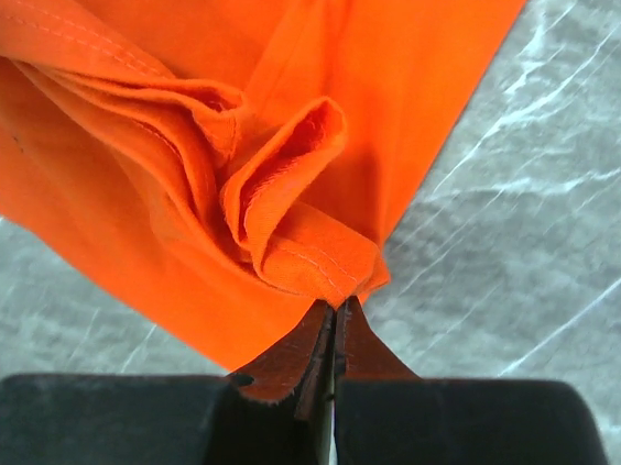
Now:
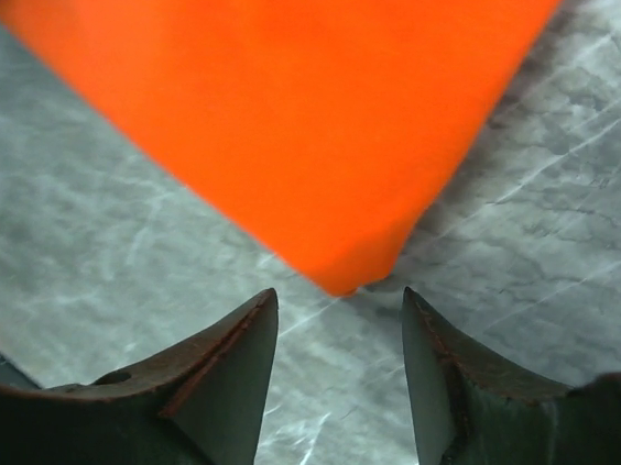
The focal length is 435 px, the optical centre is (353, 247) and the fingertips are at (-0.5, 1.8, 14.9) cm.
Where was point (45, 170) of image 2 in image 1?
[34, 312]
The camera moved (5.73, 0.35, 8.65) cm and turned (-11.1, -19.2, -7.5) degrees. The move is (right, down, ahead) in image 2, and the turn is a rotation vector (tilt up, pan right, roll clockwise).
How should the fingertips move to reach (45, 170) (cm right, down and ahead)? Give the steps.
In image 1: (34, 312)
Lens distortion: small
Without the rotation = (34, 312) rotated by (11.1, 19.2, 7.5) degrees = (220, 196)
Disparity in x = 220 - 45 = 175 px
Pixels from centre = 220 - 353 = -133 px
Depth = (focal length × move right - pixels from centre × move ahead) / disparity = (435 × 5.73 - (-133) × 8.65) / 175 = (2492.55 - (-1150.45)) / 175 = 3643 / 175 = 20.8 cm
Right of the camera ≈ -15.0 cm
Down from the camera ≈ -3.7 cm
Offset = (right, down, depth) - fingertips = (-15.0, -3.7, 20.8) - (-0.5, 1.8, 14.9) = (-14.5, -5.5, 5.9) cm
Between the fingers? no
